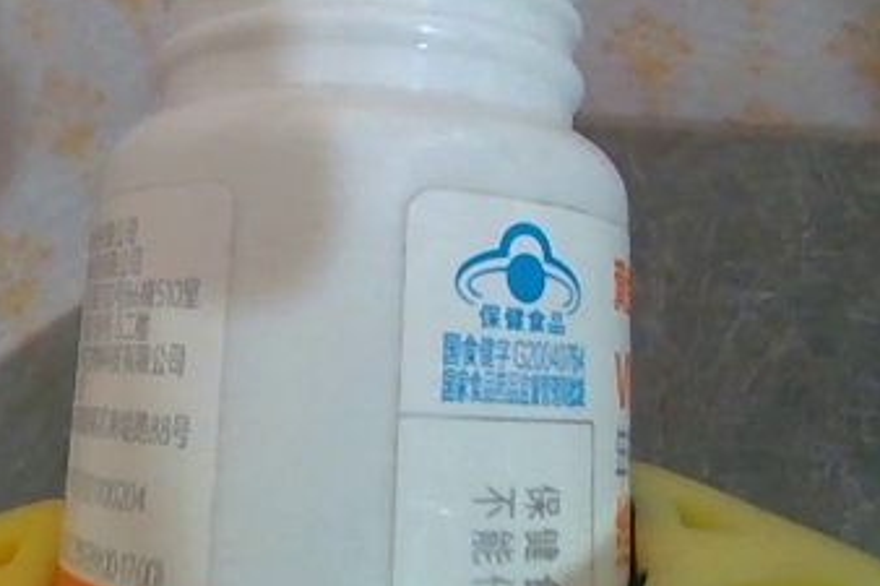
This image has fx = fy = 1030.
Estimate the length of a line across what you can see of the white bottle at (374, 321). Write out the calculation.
Physical size ~ 3.9 cm
Edge pixels: (84, 321), (626, 321)
Apparent size = 626 - 84 = 542 px
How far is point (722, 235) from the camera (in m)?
0.50
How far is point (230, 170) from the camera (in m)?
0.07
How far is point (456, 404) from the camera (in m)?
0.06
